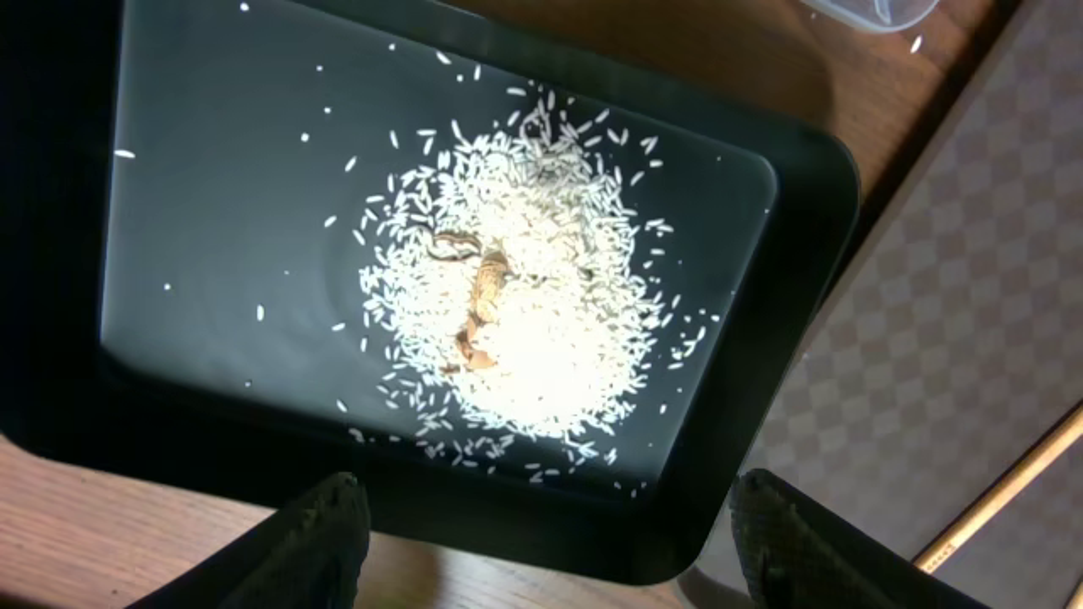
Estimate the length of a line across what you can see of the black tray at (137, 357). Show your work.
True size ≈ 27.1 cm
Edge pixels: (18, 181), (790, 352)
Size in pixels = √((790 - 18)² + (352 - 181)²) = 791 px
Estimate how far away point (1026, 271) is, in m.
0.231
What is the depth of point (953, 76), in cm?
20.8
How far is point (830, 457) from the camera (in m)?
0.254
